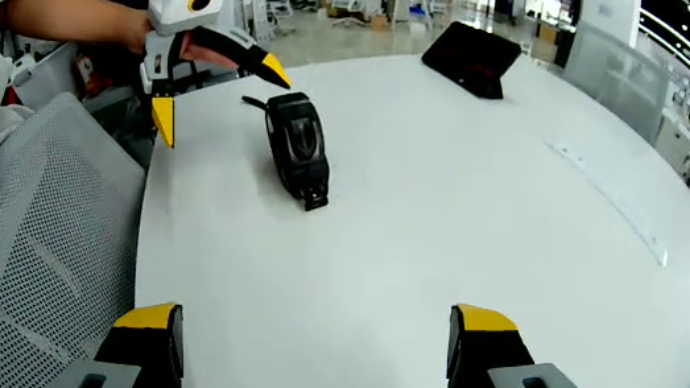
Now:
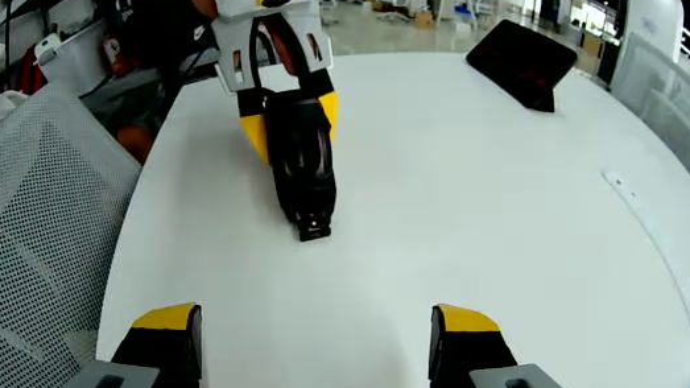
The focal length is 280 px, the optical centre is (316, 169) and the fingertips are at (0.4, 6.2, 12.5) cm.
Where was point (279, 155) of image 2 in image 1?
[285, 144]
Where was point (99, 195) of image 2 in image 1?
[111, 200]
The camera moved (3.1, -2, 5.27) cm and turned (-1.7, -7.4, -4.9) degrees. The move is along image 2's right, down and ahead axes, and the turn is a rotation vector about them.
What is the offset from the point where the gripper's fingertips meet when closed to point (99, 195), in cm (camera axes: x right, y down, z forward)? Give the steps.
Same point in image 1: (111, 200)
Lens distortion: too large to triangulate
Depth ≈ 23.3 cm
Right of the camera ≈ -23.2 cm
Down from the camera ≈ 2.8 cm
Offset = (right, down, depth) - fingertips = (-23.2, 2.8, 23.3) - (0.4, 6.2, 12.5) = (-23.6, -3.4, 10.8) cm
Would closing now pinch that exact spot? no
